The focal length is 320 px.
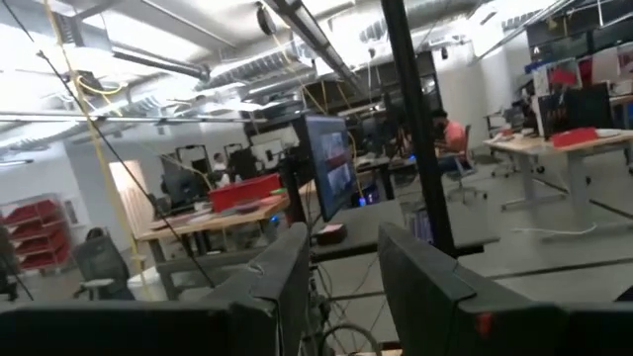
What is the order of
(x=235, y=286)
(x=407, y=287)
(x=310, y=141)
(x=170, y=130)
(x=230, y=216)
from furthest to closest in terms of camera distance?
(x=170, y=130), (x=230, y=216), (x=310, y=141), (x=407, y=287), (x=235, y=286)

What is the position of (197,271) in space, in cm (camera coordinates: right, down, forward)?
(-111.2, 82.4, 291.4)

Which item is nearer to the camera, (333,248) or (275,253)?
(275,253)

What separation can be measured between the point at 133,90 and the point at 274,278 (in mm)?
5466

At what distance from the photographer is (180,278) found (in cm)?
290.5

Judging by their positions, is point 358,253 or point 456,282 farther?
point 358,253

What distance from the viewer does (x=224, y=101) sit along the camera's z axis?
518.8cm

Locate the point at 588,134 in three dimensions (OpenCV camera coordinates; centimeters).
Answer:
(239.1, -41.0, 280.6)

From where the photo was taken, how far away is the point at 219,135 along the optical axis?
17.226 feet

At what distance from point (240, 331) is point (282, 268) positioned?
0.100 ft

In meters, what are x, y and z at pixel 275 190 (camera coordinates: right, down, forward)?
(-0.409, 0.086, 3.009)

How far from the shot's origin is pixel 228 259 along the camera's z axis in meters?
2.650

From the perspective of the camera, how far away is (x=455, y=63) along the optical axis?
524.3 cm

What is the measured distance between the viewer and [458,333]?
0.199 feet

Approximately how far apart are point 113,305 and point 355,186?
5.678 ft

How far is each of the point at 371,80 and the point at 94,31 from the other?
364.1cm

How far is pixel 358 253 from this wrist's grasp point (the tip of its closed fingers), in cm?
121.6

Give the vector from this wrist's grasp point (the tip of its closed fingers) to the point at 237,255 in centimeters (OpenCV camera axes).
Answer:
(-67.9, 59.3, 252.4)

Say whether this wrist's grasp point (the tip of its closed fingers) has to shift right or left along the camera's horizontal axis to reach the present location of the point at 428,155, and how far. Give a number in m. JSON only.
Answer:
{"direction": "right", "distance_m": 0.193}

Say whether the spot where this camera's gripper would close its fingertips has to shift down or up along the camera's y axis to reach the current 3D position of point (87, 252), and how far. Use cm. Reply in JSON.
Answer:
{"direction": "down", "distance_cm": 67.3}

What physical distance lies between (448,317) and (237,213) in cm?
265.2

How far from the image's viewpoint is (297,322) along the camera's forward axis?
0.257 ft

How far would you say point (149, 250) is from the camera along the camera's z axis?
2.900 metres

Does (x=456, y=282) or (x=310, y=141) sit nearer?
(x=456, y=282)

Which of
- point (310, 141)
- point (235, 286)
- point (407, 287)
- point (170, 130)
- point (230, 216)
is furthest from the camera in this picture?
point (170, 130)

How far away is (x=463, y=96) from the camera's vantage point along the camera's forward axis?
5269 mm

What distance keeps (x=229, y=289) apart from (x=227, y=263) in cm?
277.3
